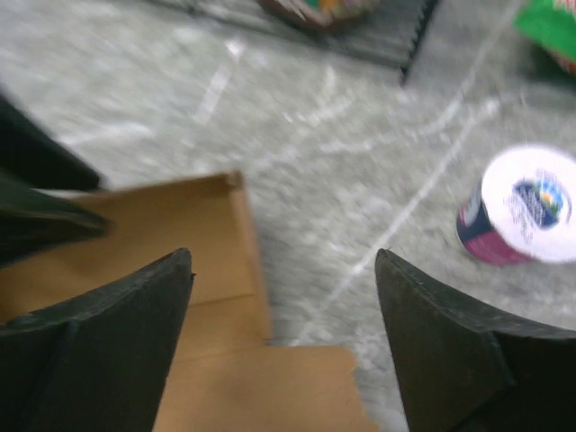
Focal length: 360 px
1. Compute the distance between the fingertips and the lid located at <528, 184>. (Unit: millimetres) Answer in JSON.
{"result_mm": 162}
